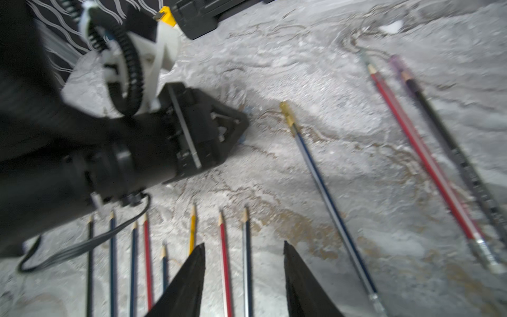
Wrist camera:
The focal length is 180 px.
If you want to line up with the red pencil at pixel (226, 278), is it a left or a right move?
left

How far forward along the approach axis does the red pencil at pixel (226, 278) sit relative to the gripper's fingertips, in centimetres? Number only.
4

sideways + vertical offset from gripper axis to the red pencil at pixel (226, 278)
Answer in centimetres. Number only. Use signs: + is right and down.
[-2, 9]

